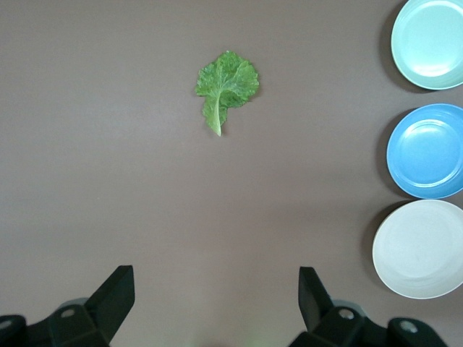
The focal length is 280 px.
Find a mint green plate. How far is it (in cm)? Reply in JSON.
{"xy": [427, 39], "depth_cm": 56.0}
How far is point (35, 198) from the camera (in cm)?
63.5
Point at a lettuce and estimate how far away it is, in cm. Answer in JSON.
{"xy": [227, 81], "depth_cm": 57.5}
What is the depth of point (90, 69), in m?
0.594
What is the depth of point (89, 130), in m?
0.611
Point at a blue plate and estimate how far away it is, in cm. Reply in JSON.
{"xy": [425, 146], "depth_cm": 58.9}
